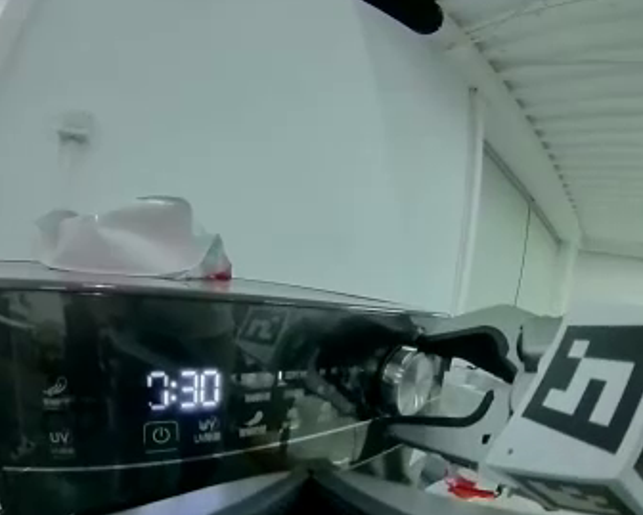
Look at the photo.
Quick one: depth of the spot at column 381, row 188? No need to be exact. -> Somewhere near 164 cm.
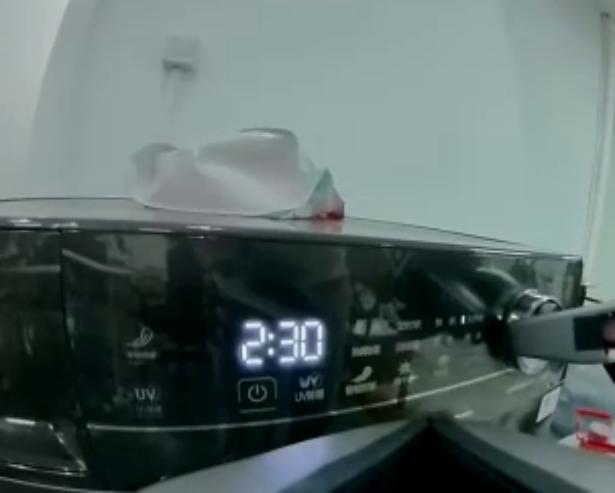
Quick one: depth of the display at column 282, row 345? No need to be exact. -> Somewhere near 15 cm.
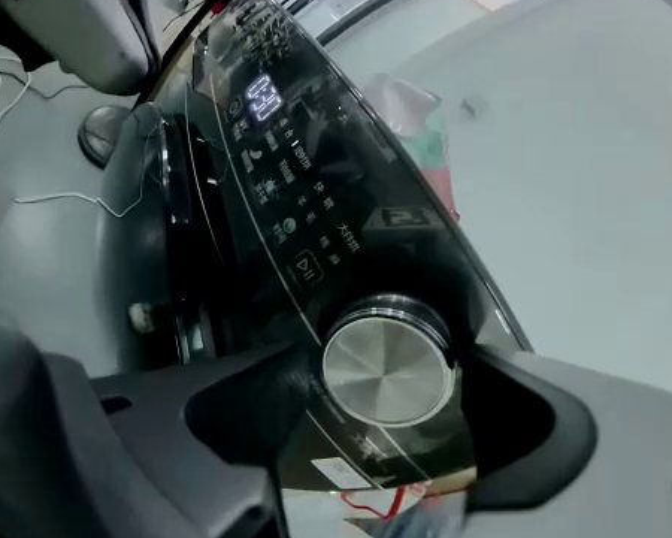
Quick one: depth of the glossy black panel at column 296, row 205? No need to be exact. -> Somewhere near 13 cm.
